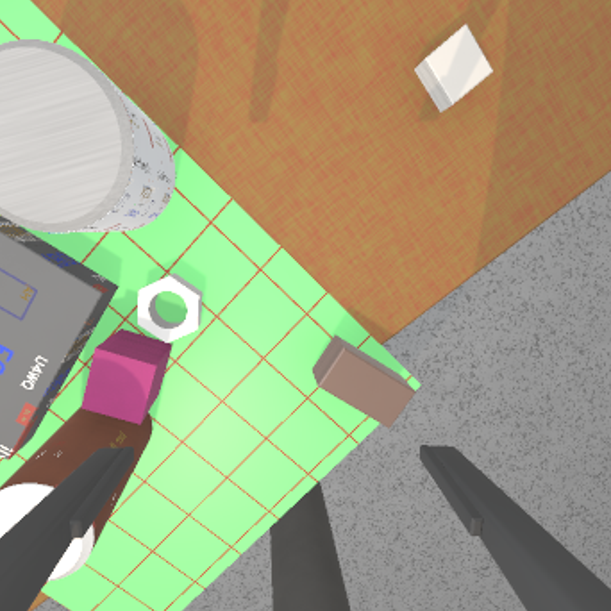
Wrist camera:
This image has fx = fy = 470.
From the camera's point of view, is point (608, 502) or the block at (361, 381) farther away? point (608, 502)
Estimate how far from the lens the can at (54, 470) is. 21.1 cm
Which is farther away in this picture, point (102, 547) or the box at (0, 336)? point (102, 547)
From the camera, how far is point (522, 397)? 113.9 cm
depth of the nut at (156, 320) 30.7 cm
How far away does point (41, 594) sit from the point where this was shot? 34.6 cm
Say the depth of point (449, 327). 109.3 cm
